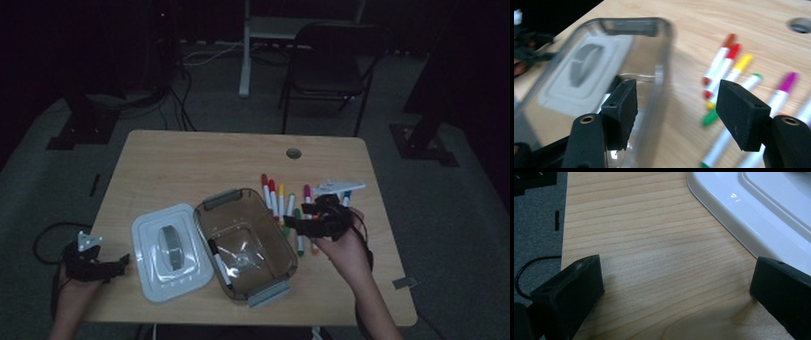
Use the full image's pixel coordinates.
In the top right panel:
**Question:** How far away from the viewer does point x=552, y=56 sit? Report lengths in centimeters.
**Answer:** Measured from the camera, point x=552, y=56 is 38.3 cm away.

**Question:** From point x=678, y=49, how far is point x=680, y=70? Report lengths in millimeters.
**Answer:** The direct distance between point x=678, y=49 and point x=680, y=70 works out to 58 mm.

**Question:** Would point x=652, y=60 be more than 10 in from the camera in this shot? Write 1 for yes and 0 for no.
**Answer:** 1

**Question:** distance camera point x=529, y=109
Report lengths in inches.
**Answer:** Seen from the camera, point x=529, y=109 lies at a depth of 7.8 in.

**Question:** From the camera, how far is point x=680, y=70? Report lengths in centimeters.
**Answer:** The camera sees point x=680, y=70 at a depth of 31.9 cm.

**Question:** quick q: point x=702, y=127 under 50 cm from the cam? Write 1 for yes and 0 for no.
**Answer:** 1

